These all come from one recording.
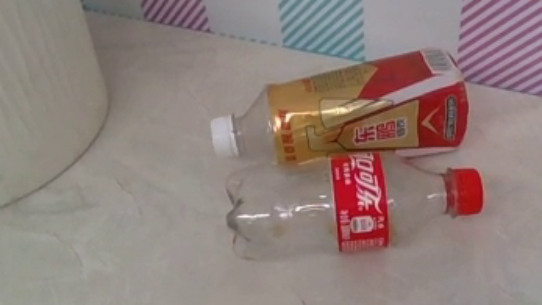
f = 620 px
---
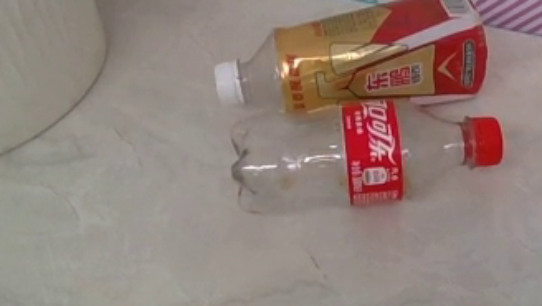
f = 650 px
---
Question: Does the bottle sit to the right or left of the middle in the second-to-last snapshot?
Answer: Right.

